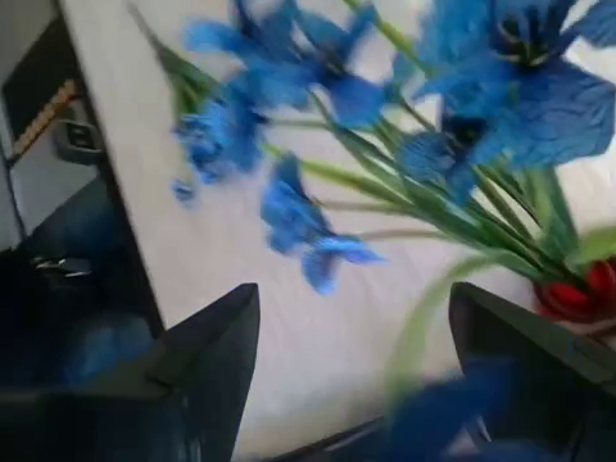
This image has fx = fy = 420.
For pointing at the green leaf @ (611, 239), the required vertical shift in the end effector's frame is down.
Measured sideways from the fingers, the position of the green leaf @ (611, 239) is 18.4 cm to the right.
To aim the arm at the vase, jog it 16.4 cm to the right and 9.1 cm down.
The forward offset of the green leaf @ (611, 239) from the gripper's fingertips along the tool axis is 16.3 cm.
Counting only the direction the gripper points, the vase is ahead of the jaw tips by 15.3 cm.
